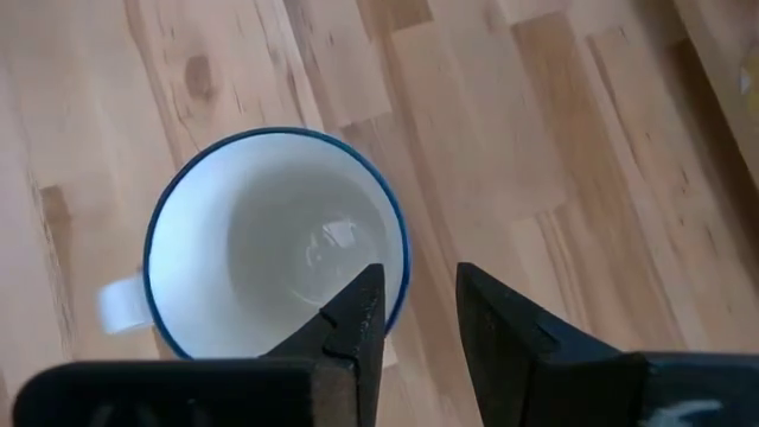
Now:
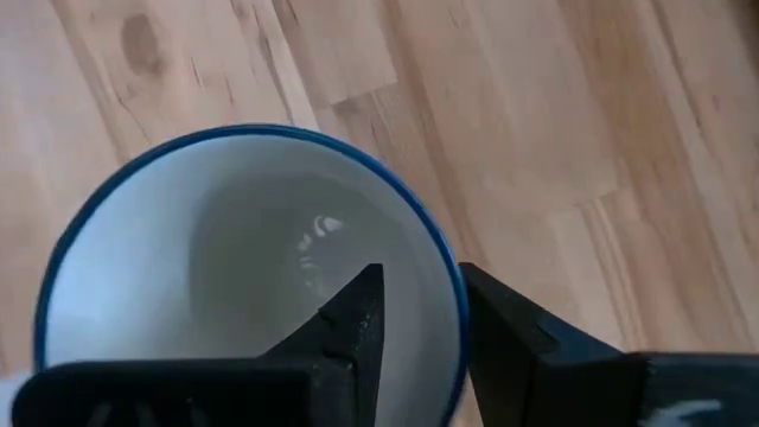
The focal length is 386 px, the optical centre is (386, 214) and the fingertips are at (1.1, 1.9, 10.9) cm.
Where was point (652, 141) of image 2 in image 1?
[595, 165]
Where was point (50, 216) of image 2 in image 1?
[120, 209]
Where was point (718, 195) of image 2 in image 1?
[649, 210]
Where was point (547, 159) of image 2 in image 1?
[509, 176]
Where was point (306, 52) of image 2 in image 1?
[323, 88]
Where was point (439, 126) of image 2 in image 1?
[423, 146]
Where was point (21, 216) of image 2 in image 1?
[99, 208]
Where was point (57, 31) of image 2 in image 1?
[137, 63]
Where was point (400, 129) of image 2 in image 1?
[392, 148]
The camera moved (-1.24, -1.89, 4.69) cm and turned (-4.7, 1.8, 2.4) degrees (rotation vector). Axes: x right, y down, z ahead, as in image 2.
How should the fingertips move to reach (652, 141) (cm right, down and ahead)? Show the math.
Match in image 1: (595, 165)
Lens distortion: small
With the camera's turn undone = (595, 165) rotated by (4.7, -1.8, -2.4) degrees = (580, 125)
Shift in x = 580 - 652 = -72 px
Pixels from centre = 580 - 386 = 194 px
Depth = (focal length * move right - pixels from centre * move ahead) / shift = (386 * (-1.24) - 194 * 4.69) / (-72) = (-478.64 - 909.86) / (-72) = -1388.5 / (-72) = 19.3 cm
Right of the camera: about 13.5 cm
Down from the camera: about -3.7 cm
Offset = (right, down, depth) - fingertips = (13.5, -3.7, 19.3) - (1.1, 1.9, 10.9) = (12.4, -5.6, 8.4) cm
Between the fingers? no
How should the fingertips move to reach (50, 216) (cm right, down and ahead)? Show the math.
Match in image 1: (120, 209)
Lens distortion: small
With the camera's turn undone = (120, 209) rotated by (4.7, -1.8, -2.4) degrees = (100, 188)
Shift in x = 100 - 50 = 50 px
Pixels from centre = 100 - 386 = -286 px
Depth = (focal length * move right - pixels from centre * move ahead) / shift = (386 * (-1.24) - (-286) * 4.69) / 50 = (-478.64 - (-1341.34)) / 50 = 862.7 / 50 = 17.3 cm
Right of the camera: about -15.3 cm
Down from the camera: about 0.1 cm
Offset = (right, down, depth) - fingertips = (-15.3, 0.1, 17.3) - (1.1, 1.9, 10.9) = (-16.4, -1.8, 6.4) cm
Between the fingers? no
